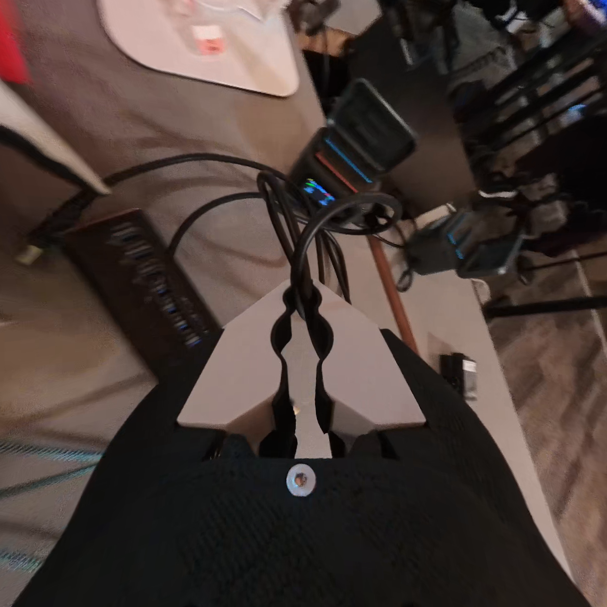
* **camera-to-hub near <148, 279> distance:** 16.4 centimeters
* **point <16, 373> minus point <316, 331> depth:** 3.8 centimeters
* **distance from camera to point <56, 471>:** 14.8 centimeters
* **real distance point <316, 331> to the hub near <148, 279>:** 12.3 centimeters
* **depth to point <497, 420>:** 36.4 centimeters
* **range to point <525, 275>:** 199.8 centimeters
